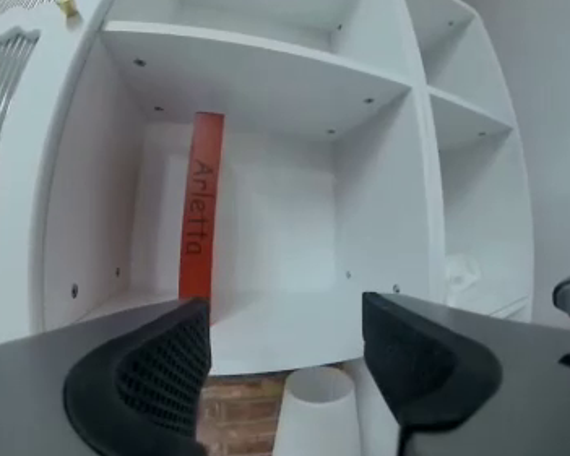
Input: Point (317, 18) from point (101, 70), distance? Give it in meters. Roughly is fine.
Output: 0.50 meters
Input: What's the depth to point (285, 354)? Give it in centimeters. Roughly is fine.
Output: 22 centimeters
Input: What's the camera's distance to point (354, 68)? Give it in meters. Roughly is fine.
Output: 0.25 meters
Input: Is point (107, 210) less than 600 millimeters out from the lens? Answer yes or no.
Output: yes
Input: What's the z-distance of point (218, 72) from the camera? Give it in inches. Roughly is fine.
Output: 10 inches
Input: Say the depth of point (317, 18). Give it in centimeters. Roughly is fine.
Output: 45 centimeters
